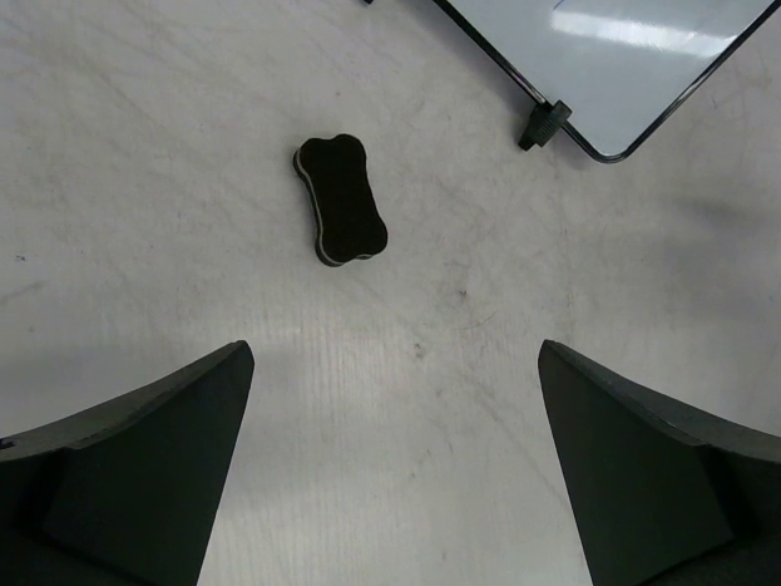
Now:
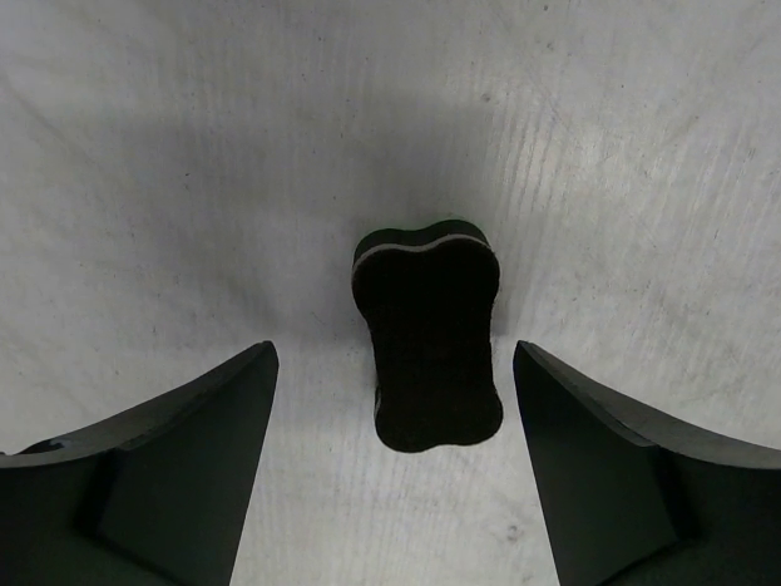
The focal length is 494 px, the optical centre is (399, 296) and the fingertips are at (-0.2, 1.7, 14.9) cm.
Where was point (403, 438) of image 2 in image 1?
[337, 250]
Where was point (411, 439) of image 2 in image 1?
[342, 251]
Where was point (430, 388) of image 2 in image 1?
[347, 216]
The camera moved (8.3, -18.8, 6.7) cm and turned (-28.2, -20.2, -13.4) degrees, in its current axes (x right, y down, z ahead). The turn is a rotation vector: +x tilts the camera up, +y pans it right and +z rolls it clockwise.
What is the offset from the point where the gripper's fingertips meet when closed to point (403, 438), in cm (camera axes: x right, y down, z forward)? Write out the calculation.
Same point in image 1: (337, 250)
Lens distortion: small
With the camera's turn undone = (337, 250) rotated by (28.2, 20.2, 13.4) degrees = (571, -31)
Shift in y = -31 - 438 = -469 px
Pixels from centre = -31 - 296 = -327 px
Depth = (focal length * move down - pixels from centre * move ahead) / shift = (494 * (-18.8) - (-327) * 6.7) / (-469) = (-9287.2 - (-2190.9)) / (-469) = -7096.3 / (-469) = 15.1 cm
Right of the camera = (x - centre x) * depth / focal length = (403 - 399) * 15.1 / 494 = 0.1 cm
Down from the camera = (y - centre y) * depth / focal length = (438 - 296) * 15.1 / 494 = 4.3 cm
From the fingertips = (right, down, depth) - fingertips = (0.1, 4.3, 15.1) - (-0.2, 1.7, 14.9) = (0.3, 2.6, 0.2) cm
Between the fingers? maybe
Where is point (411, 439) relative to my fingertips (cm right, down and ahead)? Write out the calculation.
Same point in image 1: (342, 251)
Lens distortion: small
With the camera's turn undone = (342, 251) rotated by (28.2, 20.2, 13.4) degrees = (576, -28)
Shift in y = -28 - 439 = -467 px
Pixels from centre = -28 - 296 = -324 px
Depth = (focal length * move down - pixels from centre * move ahead) / shift = (494 * (-18.8) - (-324) * 6.7) / (-467) = (-9287.2 - (-2170.8)) / (-467) = -7116.4 / (-467) = 15.2 cm
Right of the camera = (x - centre x) * depth / focal length = (411 - 399) * 15.2 / 494 = 0.4 cm
Down from the camera = (y - centre y) * depth / focal length = (439 - 296) * 15.2 / 494 = 4.4 cm
From the fingertips = (right, down, depth) - fingertips = (0.4, 4.4, 15.2) - (-0.2, 1.7, 14.9) = (0.6, 2.7, 0.3) cm
Between the fingers? no
